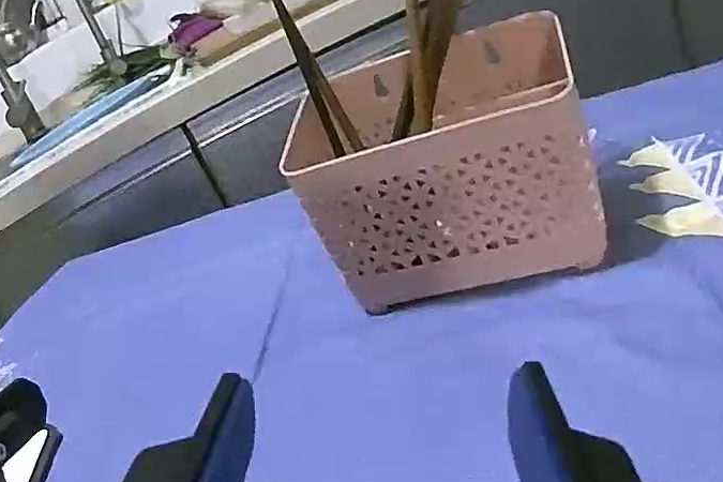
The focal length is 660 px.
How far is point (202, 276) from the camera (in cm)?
54.7
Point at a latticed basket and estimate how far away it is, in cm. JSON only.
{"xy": [450, 191], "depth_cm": 34.1}
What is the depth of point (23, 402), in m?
0.183
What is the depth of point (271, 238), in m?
0.555
